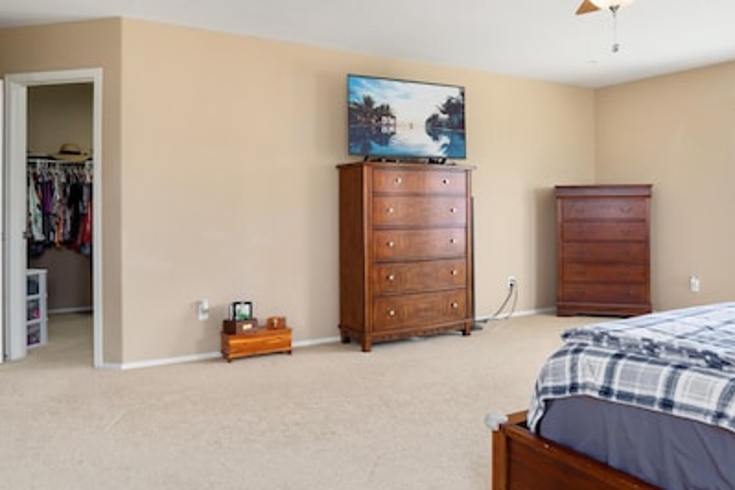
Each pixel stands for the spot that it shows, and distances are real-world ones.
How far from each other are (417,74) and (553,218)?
2.18 metres

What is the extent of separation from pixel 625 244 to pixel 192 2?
4.37 meters

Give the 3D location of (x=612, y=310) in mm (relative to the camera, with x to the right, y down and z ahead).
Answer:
(2403, 633, 5661)

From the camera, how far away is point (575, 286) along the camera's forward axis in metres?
5.75

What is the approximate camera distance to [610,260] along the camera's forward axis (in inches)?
222

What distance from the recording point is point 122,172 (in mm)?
4160

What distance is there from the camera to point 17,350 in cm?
450

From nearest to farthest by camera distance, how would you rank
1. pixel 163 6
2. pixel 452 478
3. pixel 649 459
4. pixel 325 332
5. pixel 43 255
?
pixel 649 459, pixel 452 478, pixel 163 6, pixel 325 332, pixel 43 255

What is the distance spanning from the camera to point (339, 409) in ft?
10.9

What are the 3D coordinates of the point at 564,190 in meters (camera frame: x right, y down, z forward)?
(1.96, -0.54, 5.70)

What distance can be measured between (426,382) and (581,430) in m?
1.98

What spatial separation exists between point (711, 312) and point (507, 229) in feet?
12.1

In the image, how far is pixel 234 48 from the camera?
445cm

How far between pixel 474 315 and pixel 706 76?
313cm

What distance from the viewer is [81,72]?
4.19 metres

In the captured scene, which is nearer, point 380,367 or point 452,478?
point 452,478

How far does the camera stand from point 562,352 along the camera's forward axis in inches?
77.3

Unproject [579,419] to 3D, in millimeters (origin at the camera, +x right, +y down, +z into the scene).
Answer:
(668, 544, 1841)

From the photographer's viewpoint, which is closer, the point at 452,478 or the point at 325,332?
the point at 452,478

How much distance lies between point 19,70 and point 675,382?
467 cm

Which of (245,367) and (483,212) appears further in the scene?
(483,212)

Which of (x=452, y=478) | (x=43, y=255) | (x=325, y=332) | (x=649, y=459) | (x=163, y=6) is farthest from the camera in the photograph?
(x=43, y=255)

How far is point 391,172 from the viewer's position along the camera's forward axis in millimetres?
4611
